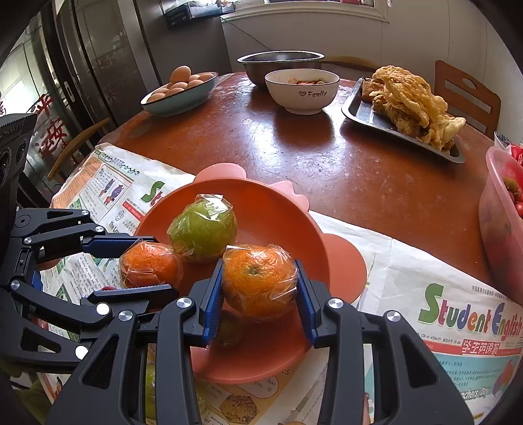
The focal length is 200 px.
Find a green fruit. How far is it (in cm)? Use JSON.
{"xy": [200, 233], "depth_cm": 12.1}
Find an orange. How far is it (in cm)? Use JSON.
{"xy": [258, 283], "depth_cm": 8.7}
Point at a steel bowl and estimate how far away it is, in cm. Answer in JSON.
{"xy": [258, 65], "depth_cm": 29.8}
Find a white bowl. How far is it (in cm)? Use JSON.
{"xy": [300, 99], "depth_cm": 23.3}
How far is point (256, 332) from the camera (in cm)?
10.8
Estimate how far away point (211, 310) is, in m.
0.077
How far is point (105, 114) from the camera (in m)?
0.814
